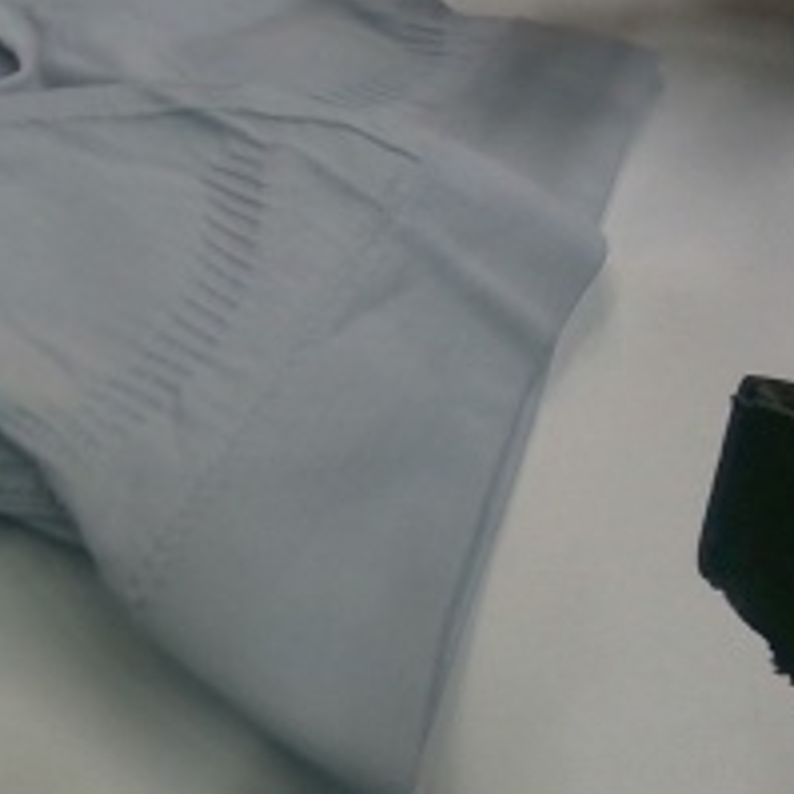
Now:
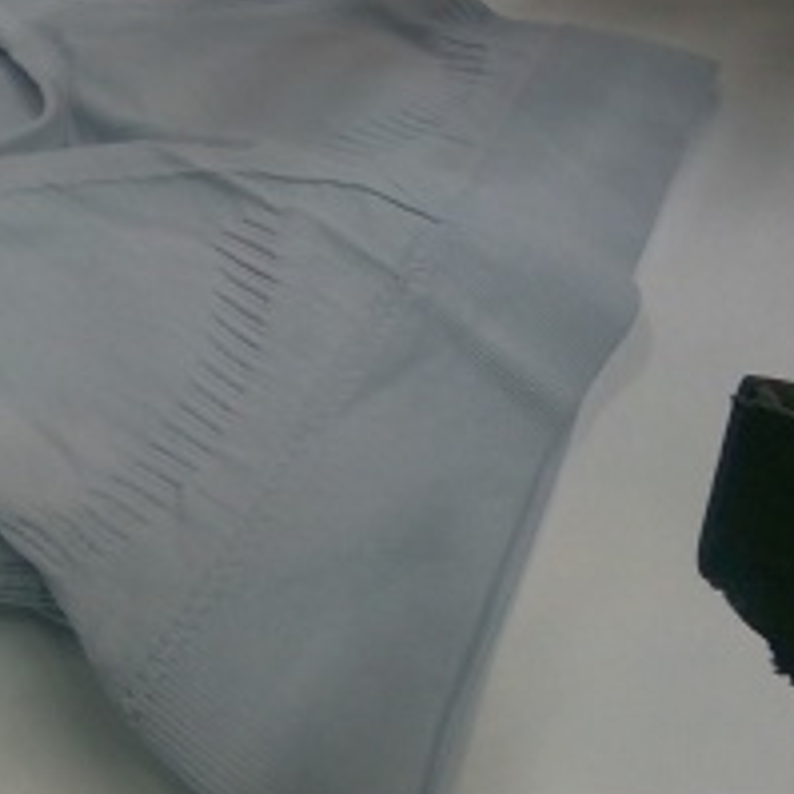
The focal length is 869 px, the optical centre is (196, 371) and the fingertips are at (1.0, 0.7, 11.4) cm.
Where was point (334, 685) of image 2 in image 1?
[341, 578]
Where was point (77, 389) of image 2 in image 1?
[68, 302]
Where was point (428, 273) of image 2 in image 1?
[411, 207]
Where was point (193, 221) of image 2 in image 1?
[179, 155]
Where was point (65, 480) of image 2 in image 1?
[60, 382]
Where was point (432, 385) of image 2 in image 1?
[420, 308]
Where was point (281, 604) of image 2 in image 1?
[284, 500]
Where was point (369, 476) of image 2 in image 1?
[363, 388]
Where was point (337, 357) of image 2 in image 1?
[327, 278]
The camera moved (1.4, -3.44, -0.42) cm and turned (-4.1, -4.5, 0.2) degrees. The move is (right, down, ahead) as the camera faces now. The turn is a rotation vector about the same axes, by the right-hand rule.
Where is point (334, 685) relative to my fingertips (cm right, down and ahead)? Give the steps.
In image 1: (341, 578)
Lens distortion: small
With the camera's turn undone = (341, 578) rotated by (4.1, 4.5, -0.2) degrees = (410, 515)
Shift in y = 515 - 685 = -170 px
Pixels from centre = 515 - 371 = 144 px
Depth = (focal length * move down - pixels from centre * move ahead) / shift = (869 * (-3.44) - 144 * (-0.42)) / (-170) = (-2989.36 - (-60.48)) / (-170) = -2928.88 / (-170) = 17.2 cm
Right of the camera = (x - centre x) * depth / focal length = (334 - 196) * 17.2 / 869 = 2.7 cm
Down from the camera = (y - centre y) * depth / focal length = (685 - 371) * 17.2 / 869 = 6.2 cm
Offset = (right, down, depth) - fingertips = (2.7, 6.2, 17.2) - (1.0, 0.7, 11.4) = (1.7, 5.5, 5.8) cm
Between the fingers? no
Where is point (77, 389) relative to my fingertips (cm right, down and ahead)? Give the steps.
In image 1: (68, 302)
Lens distortion: small
With the camera's turn undone = (68, 302) rotated by (4.1, 4.5, -0.2) degrees = (136, 240)
Shift in y = 240 - 389 = -149 px
Pixels from centre = 240 - 371 = -131 px
Depth = (focal length * move down - pixels from centre * move ahead) / shift = (869 * (-3.44) - (-131) * (-0.42)) / (-149) = (-2989.36 - 55.02) / (-149) = -3044.38 / (-149) = 20.4 cm
Right of the camera = (x - centre x) * depth / focal length = (77 - 196) * 20.4 / 869 = -2.8 cm
Down from the camera = (y - centre y) * depth / focal length = (389 - 371) * 20.4 / 869 = 0.4 cm
Offset = (right, down, depth) - fingertips = (-2.8, 0.4, 20.4) - (1.0, 0.7, 11.4) = (-3.8, -0.3, 9.0) cm
Between the fingers? no
